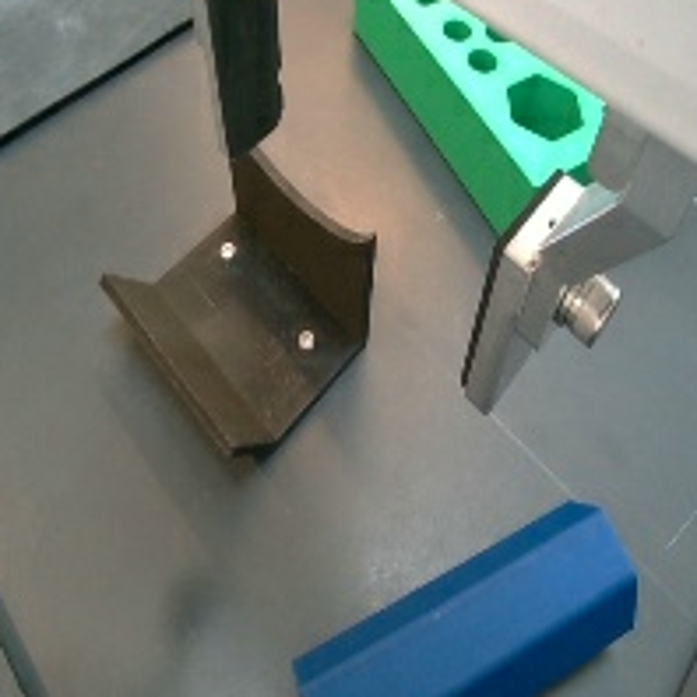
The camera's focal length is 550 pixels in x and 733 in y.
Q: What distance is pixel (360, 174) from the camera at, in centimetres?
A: approx. 40.9 cm
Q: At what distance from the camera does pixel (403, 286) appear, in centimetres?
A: approx. 36.5 cm
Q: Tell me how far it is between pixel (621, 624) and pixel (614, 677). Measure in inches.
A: approx. 1.3 in
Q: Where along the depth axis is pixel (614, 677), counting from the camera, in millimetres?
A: approx. 267 mm
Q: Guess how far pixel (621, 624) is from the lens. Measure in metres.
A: approx. 0.247 m
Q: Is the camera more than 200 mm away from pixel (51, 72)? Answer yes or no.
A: yes
